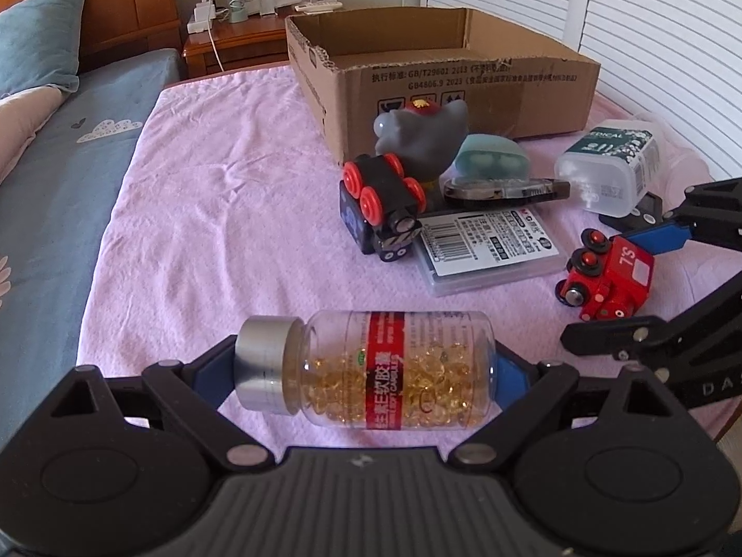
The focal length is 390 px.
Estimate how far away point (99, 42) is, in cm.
80.0
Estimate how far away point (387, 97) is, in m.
0.240
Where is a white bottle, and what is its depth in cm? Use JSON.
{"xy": [610, 167], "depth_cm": 20.1}
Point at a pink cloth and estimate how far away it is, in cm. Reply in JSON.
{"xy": [225, 226], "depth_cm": 23.3}
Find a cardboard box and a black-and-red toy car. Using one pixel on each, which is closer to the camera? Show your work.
Cardboard box: at (489, 64), depth ≈ 24.4 cm
Black-and-red toy car: at (381, 205), depth ≈ 17.8 cm
Compare the depths: 17.8 < 24.4
Closer to the camera: black-and-red toy car
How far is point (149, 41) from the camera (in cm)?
85.2
